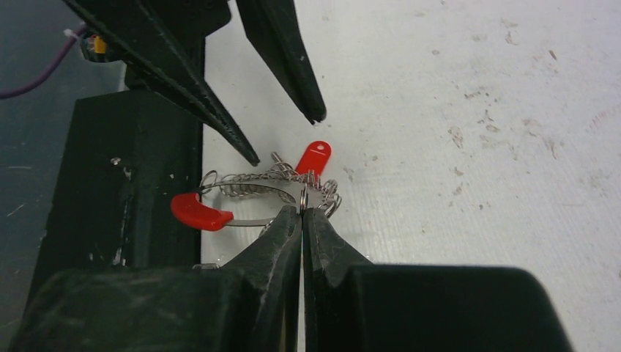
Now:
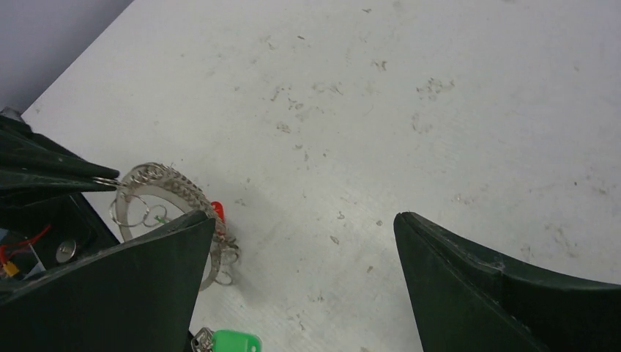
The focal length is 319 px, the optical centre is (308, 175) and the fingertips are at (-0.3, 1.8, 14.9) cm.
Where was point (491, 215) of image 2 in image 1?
out of view
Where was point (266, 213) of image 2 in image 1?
[367, 210]
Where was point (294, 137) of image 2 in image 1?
[461, 157]
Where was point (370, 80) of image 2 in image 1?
[603, 170]
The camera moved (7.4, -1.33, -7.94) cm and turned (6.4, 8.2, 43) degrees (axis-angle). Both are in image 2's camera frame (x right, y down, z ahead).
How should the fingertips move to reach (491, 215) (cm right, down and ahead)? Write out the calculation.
Same point in image 1: out of view, so can't triangulate
Depth by eye ~ 27.1 cm
Right of the camera ~ 15.8 cm
Down from the camera ~ 3.4 cm
From the fingertips = (right, down, depth) - fingertips = (15.8, 3.4, 27.1) - (-0.3, 1.8, 14.9) = (16.1, 1.6, 12.2) cm
Between the fingers? no
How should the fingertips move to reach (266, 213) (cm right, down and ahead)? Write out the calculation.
Same point in image 1: (367, 210)
Lens distortion: small
Corrected for the turn = (367, 210) rotated by (-6.4, -8.2, -43) degrees = (346, 209)
Shift in x = 346 - 266 = 80 px
Pixels from centre = 346 - 308 = 38 px
Depth = (focal length * move right - pixels from centre * move ahead) / shift = (319 * 7.4 - 38 * (-7.94)) / 80 = (2360.6 - (-301.72)) / 80 = 2662.32 / 80 = 33.3 cm
Right of the camera = (x - centre x) * depth / focal length = (266 - 308) * 33.3 / 319 = -4.4 cm
Down from the camera = (y - centre y) * depth / focal length = (213 - 175) * 33.3 / 319 = 4.0 cm
From the fingertips = (right, down, depth) - fingertips = (-4.4, 4.0, 33.3) - (-0.3, 1.8, 14.9) = (-4.1, 2.2, 18.4) cm
Between the fingers? no
